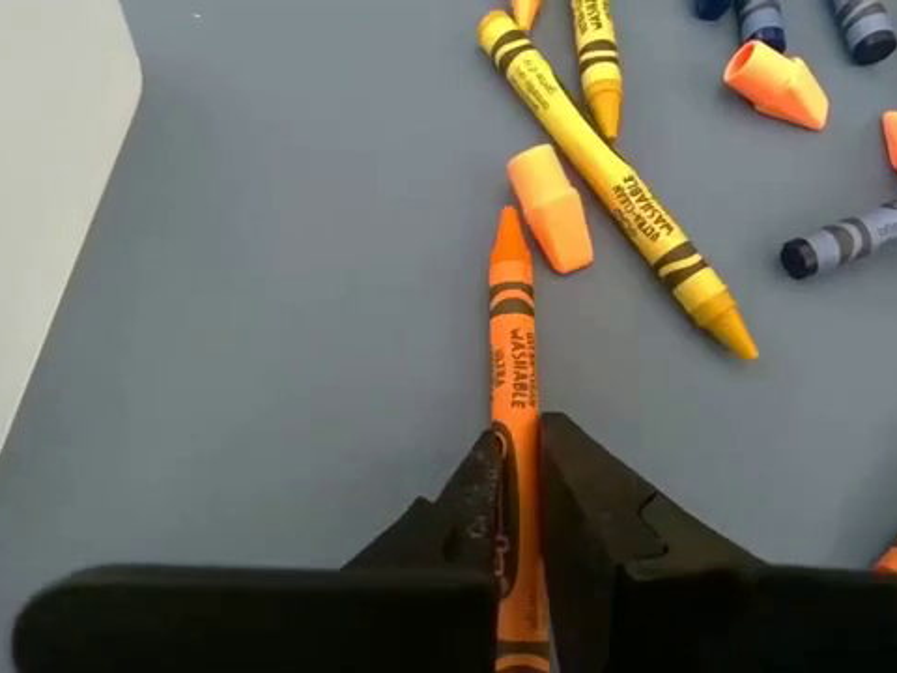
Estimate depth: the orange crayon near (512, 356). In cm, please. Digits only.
10

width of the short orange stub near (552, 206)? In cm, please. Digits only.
1

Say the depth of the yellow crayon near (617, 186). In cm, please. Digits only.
11

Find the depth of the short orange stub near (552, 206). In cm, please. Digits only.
11

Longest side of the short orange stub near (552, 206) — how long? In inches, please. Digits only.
1

